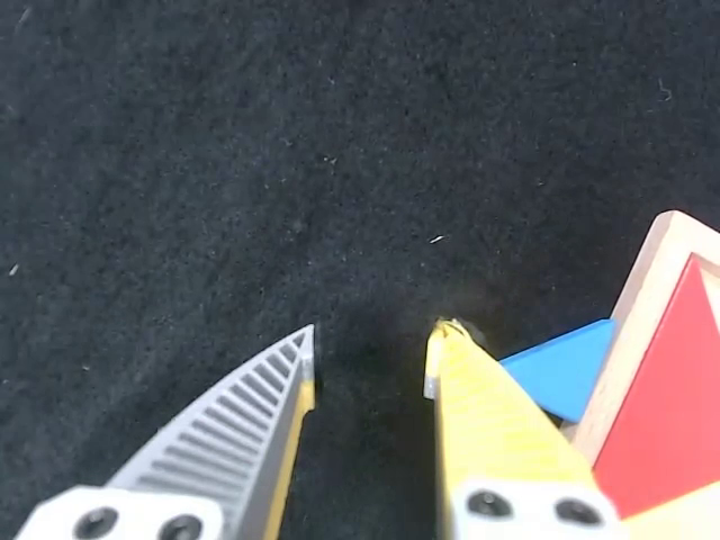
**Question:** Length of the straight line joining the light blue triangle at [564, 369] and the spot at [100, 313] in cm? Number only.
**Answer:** 13.7

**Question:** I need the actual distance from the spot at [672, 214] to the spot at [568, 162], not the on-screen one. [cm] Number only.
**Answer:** 3.6

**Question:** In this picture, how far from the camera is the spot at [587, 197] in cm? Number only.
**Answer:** 16.4

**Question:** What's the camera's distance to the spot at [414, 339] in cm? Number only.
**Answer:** 15.6

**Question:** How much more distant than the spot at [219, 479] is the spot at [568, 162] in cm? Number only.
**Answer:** 7.9

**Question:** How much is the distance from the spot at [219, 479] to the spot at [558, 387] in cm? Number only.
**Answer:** 10.9

